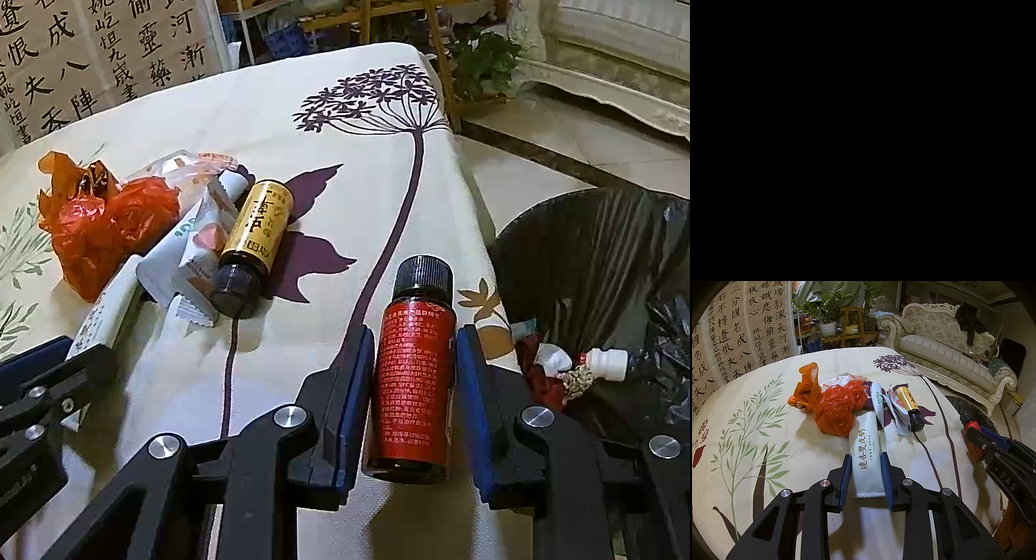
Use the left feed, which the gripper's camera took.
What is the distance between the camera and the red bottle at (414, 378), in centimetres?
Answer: about 10.9 centimetres
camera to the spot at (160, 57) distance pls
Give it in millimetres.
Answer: about 893 millimetres
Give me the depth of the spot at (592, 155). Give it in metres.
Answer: about 1.151 metres
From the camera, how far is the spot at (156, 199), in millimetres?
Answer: about 207 millimetres
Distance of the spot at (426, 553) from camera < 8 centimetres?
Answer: nope
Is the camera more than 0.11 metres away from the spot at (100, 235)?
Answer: yep
